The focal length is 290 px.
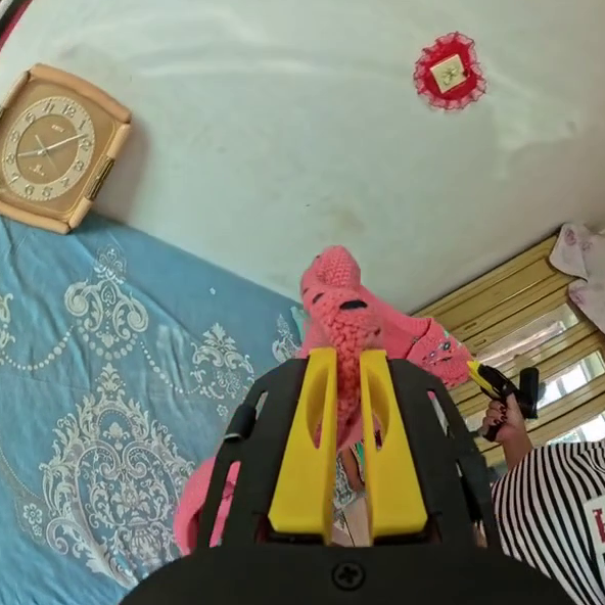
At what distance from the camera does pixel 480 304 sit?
159.2 cm

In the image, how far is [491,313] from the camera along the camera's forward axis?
153.3cm

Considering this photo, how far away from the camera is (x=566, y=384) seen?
3.743 feet

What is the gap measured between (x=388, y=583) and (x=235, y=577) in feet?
0.100

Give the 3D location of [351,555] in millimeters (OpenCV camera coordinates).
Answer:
(8, 49, 41)

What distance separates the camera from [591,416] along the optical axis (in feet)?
3.215

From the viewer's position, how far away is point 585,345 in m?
1.116

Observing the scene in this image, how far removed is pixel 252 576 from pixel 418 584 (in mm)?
33

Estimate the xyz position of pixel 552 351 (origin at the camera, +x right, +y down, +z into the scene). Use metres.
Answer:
(1.443, 0.217, 1.242)

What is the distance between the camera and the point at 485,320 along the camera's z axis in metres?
1.546

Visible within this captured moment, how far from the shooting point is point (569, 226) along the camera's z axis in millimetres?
1296

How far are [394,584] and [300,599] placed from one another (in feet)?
0.060

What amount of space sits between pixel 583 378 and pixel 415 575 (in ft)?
6.271

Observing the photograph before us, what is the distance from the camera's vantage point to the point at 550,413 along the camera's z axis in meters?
1.154

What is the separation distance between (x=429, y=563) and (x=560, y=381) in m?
1.874

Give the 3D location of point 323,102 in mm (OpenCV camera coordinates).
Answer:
(35, -545, 694)

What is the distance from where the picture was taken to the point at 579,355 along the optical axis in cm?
112.6
